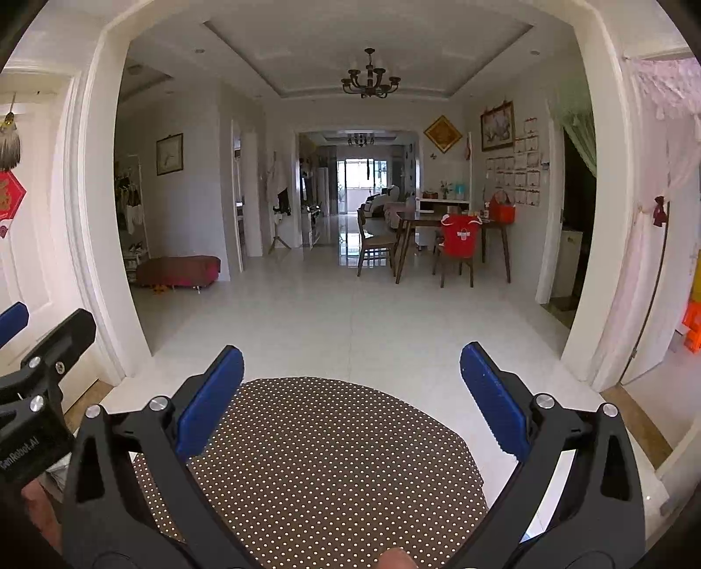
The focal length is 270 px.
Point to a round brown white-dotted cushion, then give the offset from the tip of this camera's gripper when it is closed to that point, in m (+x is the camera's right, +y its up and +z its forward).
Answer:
[324, 460], offset (-0.047, -0.273, 0.247)

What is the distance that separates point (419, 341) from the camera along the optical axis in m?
2.186

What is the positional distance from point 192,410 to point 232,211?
406.4cm

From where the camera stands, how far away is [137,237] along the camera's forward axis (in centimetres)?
331.7

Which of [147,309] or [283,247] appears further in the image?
[283,247]

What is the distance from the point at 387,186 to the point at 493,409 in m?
5.778

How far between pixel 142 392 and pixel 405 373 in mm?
1991

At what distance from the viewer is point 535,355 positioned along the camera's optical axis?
1.816m

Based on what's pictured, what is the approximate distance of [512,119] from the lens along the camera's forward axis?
108.25 inches

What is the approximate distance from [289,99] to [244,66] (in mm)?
1736

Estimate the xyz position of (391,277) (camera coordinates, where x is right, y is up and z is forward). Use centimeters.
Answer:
(53.2, -2.8, 364.1)

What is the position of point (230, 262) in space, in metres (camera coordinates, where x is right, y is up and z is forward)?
(-1.726, 0.181, 3.583)

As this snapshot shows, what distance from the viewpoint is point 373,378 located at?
5.811ft

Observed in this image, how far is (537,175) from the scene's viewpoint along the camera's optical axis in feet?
8.003

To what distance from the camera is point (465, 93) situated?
11.899 ft

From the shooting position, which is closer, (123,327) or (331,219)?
(123,327)

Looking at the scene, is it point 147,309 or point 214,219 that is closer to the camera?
point 147,309

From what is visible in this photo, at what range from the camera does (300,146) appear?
4.870m
